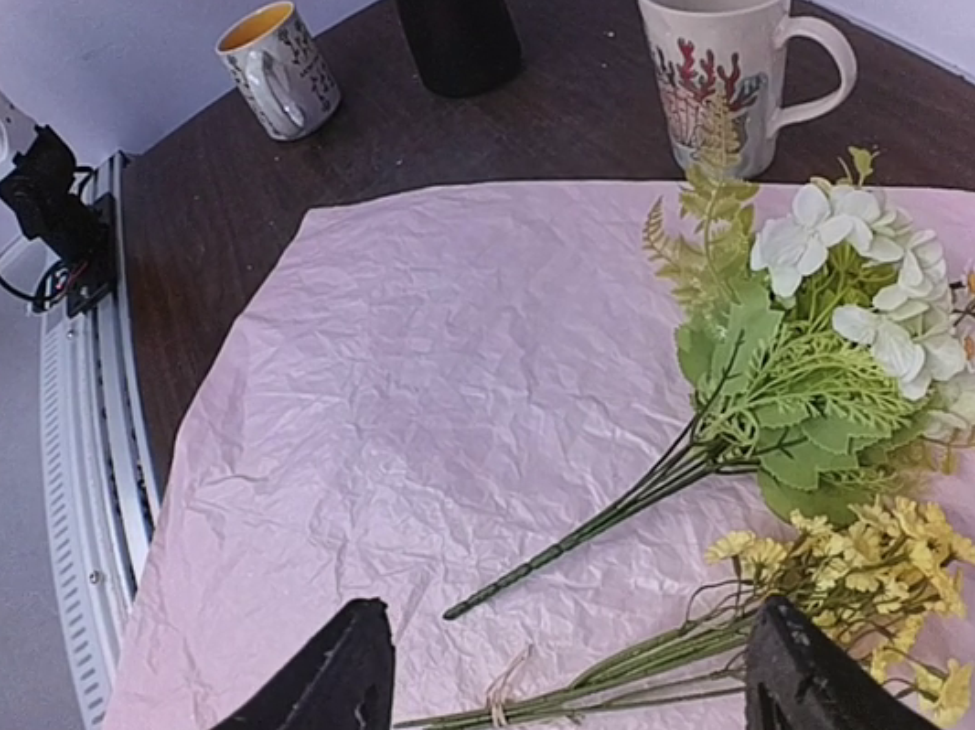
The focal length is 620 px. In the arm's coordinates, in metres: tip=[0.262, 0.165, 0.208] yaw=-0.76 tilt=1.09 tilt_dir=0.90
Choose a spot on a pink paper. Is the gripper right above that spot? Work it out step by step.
Pink paper: at (447, 375)
Going straight down, the gripper lands at: (641, 684)
Gap right in the image ≈ -0.102 m
Gap up in the image ≈ 0.176 m
Image right, in the arm's axes = (cos(yaw), sin(yaw)) = (cos(-0.76), sin(-0.76)) = (0.725, -0.689)
Image up, in the arm's axes = (-sin(yaw), cos(yaw)) = (0.689, 0.725)
Move = gap right · image right + gap up · image up = -0.102 · (0.725, -0.689) + 0.176 · (0.689, 0.725) = (0.047, 0.198) m
Goal = tip + move = (0.262, 0.165) + (0.047, 0.198) = (0.309, 0.363) m
Length of the move = √(0.047² + 0.198²) = 0.204 m
Lined up (within 0.02 m)? 0.204 ≥ 0.02, so no
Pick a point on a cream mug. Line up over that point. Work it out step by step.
Cream mug: at (703, 21)
Going straight down, the gripper lands at: (641, 684)
Gap right in the image ≈ 0.072 m
Gap up in the image ≈ 0.292 m
Image right, in the arm's axes = (cos(yaw), sin(yaw)) = (cos(-0.76), sin(-0.76)) = (0.725, -0.689)
Image up, in the arm's axes = (-sin(yaw), cos(yaw)) = (0.689, 0.725)
Move = gap right · image right + gap up · image up = 0.072 · (0.725, -0.689) + 0.292 · (0.689, 0.725) = (0.253, 0.162) m
Goal = tip + move = (0.262, 0.165) + (0.253, 0.162) = (0.515, 0.327) m
Length of the move = √(0.253² + 0.162²) = 0.300 m
Lined up already (within 0.02 m)? 0.300 ≥ 0.02, so no
